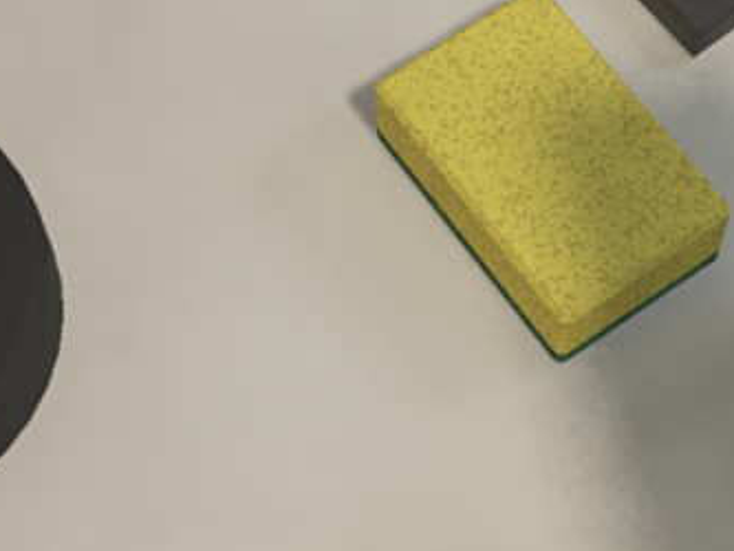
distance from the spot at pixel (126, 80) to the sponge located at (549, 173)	136 mm
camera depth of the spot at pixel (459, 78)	617 mm
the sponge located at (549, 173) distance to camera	605 mm
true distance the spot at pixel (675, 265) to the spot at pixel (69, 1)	203 mm
